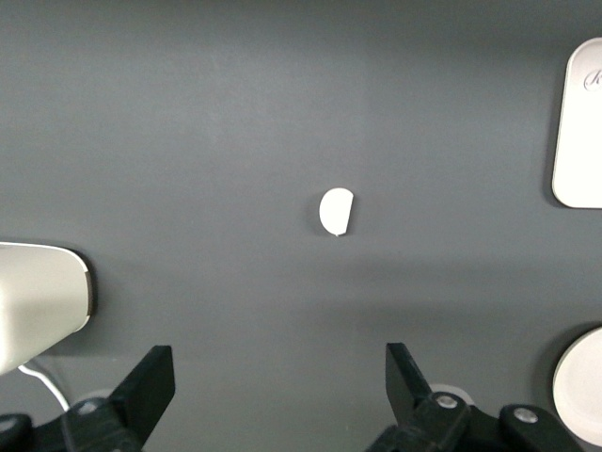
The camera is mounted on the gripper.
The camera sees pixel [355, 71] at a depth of 50 cm.
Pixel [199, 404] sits 59 cm from the camera.
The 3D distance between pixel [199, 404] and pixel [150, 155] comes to 40 cm.
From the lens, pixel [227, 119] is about 52 cm away.
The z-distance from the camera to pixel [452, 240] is 53 cm.
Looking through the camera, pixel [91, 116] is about 52 cm away.
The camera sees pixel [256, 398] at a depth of 58 cm.
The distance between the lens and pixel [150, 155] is 53 cm.
